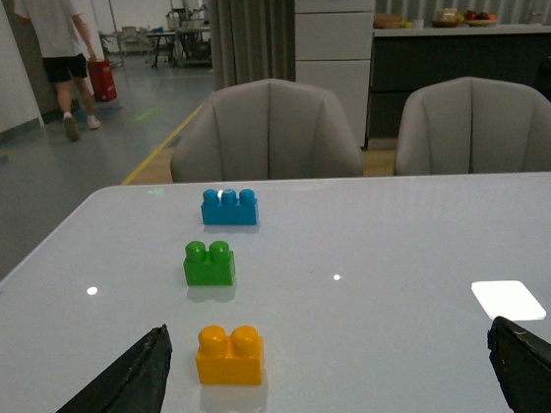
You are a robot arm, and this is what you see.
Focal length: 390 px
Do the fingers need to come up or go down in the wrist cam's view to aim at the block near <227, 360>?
down
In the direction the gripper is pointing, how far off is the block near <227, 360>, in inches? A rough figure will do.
~8 inches
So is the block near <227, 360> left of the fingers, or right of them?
left
